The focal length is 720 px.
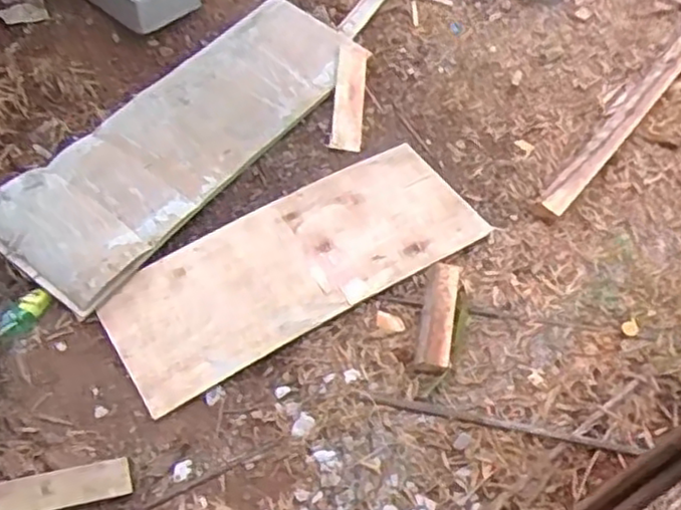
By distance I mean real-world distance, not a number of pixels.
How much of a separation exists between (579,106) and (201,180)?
2.812 feet

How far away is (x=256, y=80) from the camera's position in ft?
5.071

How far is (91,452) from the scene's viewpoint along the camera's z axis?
1128 millimetres

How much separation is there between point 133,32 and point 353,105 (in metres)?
0.553

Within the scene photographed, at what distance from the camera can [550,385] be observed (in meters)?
1.200

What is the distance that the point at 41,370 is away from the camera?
120.6 cm

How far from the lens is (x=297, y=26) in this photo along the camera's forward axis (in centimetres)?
163.4

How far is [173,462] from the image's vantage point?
1125 millimetres

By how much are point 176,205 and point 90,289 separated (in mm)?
220

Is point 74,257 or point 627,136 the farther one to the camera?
point 627,136

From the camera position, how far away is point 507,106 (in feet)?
5.296

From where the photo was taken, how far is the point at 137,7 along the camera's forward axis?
159.6 centimetres

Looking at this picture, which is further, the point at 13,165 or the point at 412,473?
the point at 13,165

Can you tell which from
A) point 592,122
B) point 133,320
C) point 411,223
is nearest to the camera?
point 133,320

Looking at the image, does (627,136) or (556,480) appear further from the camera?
(627,136)

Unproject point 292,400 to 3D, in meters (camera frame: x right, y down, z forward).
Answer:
(-0.080, 0.243, 1.194)

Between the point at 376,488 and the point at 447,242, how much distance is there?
48.7 centimetres

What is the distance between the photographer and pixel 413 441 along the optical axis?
1.147m

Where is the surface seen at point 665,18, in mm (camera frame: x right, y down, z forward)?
(808, -588, 1793)

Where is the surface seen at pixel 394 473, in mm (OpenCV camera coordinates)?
(84, 343, 1120)

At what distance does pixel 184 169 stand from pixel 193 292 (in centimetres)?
26.5

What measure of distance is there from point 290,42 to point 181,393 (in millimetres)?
838

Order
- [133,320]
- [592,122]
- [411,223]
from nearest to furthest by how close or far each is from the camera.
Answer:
[133,320] → [411,223] → [592,122]
